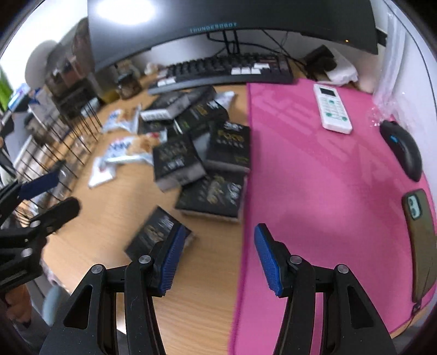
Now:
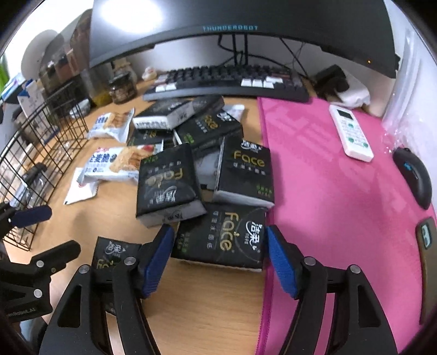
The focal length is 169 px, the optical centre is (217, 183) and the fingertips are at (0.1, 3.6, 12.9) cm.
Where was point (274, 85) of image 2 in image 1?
[261, 71]
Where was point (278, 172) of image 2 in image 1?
[258, 145]
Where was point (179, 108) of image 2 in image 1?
[176, 101]
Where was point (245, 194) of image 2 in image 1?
[227, 162]
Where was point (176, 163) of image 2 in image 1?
[180, 143]
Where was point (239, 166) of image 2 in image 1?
[221, 141]
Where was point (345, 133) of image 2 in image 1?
[324, 108]
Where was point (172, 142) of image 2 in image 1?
[173, 128]
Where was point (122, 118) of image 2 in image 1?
[131, 112]
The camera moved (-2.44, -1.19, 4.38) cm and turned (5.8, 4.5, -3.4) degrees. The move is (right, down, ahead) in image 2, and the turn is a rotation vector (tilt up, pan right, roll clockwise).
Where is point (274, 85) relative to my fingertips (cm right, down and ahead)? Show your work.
In image 1: (261, 71)
Lens distortion: large, but it mostly cancels out here
With the camera's turn undone = (261, 71) rotated by (-5.8, -4.5, 3.4) degrees = (251, 98)
Parallax in x = 251 - 274 = -23 px
Pixels from centre = 251 - 217 = 34 px
Depth = (focal length · move right - pixels from centre · move ahead) / parallax = (169 · (-2.44) - 34 · 4.38) / (-23) = (-412.36 - 148.92) / (-23) = -561.28 / (-23) = 24.4 cm
Right of the camera ≈ 9.7 cm
Down from the camera ≈ -17.0 cm
Offset = (right, down, depth) - fingertips = (9.7, -17.0, 24.4) - (0.1, 3.6, 12.9) = (9.6, -20.6, 11.5) cm
Is that point where the fingertips would close? no
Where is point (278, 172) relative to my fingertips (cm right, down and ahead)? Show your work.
In image 1: (258, 145)
Lens distortion: small
With the camera's turn undone = (258, 145) rotated by (-5.8, -4.5, 3.4) degrees = (245, 165)
Parallax in x = 245 - 278 = -33 px
Pixels from centre = 245 - 217 = 28 px
Depth = (focal length · move right - pixels from centre · move ahead) / parallax = (169 · (-2.44) - 28 · 4.38) / (-33) = (-412.36 - 122.64) / (-33) = -535 / (-33) = 16.2 cm
Right of the camera ≈ 6.1 cm
Down from the camera ≈ -1.2 cm
Offset = (right, down, depth) - fingertips = (6.1, -1.2, 16.2) - (0.1, 3.6, 12.9) = (6.0, -4.8, 3.3) cm
Is that point where the fingertips would close? no
